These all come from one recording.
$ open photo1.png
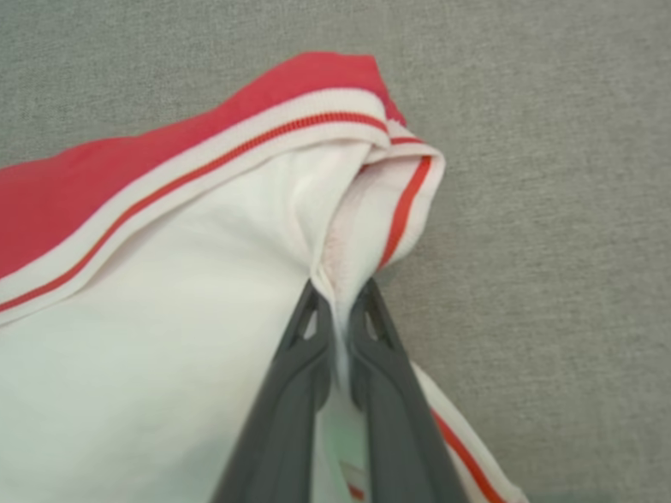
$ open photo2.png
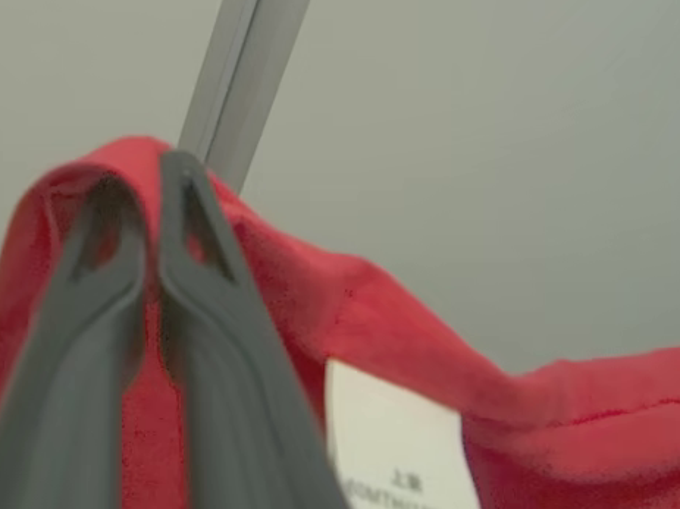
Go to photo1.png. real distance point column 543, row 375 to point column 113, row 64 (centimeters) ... 20.6
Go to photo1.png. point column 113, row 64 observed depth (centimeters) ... 17.9
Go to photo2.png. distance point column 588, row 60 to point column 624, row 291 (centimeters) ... 32.5
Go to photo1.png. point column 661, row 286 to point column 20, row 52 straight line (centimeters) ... 27.6
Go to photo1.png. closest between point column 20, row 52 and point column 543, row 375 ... point column 543, row 375
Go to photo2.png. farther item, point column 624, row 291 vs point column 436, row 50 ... point column 624, row 291
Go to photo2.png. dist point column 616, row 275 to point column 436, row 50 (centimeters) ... 40.5
